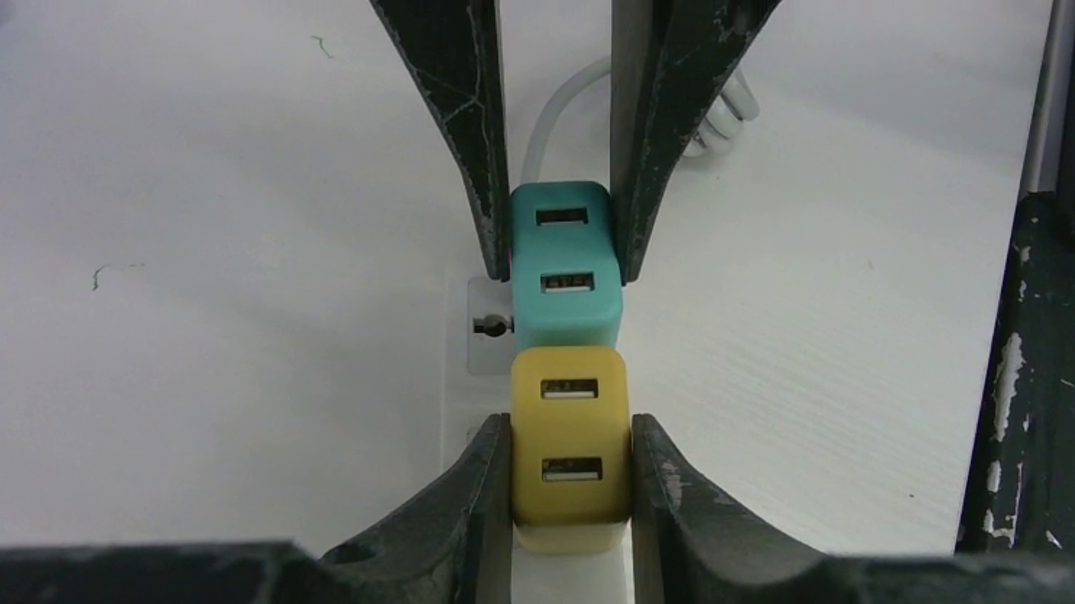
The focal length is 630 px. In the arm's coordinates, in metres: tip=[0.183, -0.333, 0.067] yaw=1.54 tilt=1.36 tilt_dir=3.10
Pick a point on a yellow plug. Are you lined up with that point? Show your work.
Yellow plug: at (568, 380)
Going straight down, the gripper lands at: (576, 427)
Error right in the image: about -0.003 m
Error up in the image: about 0.004 m
Image right, in the arm's axes = (cos(yaw), sin(yaw)) = (cos(1.54), sin(1.54)) = (0.031, 1.000)
Image up, in the arm's axes = (-sin(yaw), cos(yaw)) = (-1.000, 0.031)
Move = error right * image right + error up * image up = -0.003 * (0.031, 1.000) + 0.004 * (-1.000, 0.031) = (-0.004, -0.003) m
Goal = tip + move = (0.183, -0.333) + (-0.004, -0.003) = (0.179, -0.336) m
Length of the move = sqrt((-0.004)^2 + (-0.003)^2) = 0.005 m
Lined up (within 0.02 m)? 0.005 < 0.02, so yes
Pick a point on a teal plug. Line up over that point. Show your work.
Teal plug: at (564, 259)
Going straight down, the gripper lands at: (576, 427)
Error right in the image: about -0.004 m
Error up in the image: about 0.034 m
Image right, in the arm's axes = (cos(yaw), sin(yaw)) = (cos(1.54), sin(1.54)) = (0.031, 1.000)
Image up, in the arm's axes = (-sin(yaw), cos(yaw)) = (-1.000, 0.031)
Move = error right * image right + error up * image up = -0.004 * (0.031, 1.000) + 0.034 * (-1.000, 0.031) = (-0.034, -0.003) m
Goal = tip + move = (0.183, -0.333) + (-0.034, -0.003) = (0.149, -0.336) m
Length of the move = sqrt((-0.034)^2 + (-0.003)^2) = 0.034 m
Lined up before moving (within 0.02 m)? 0.034 >= 0.02, so no
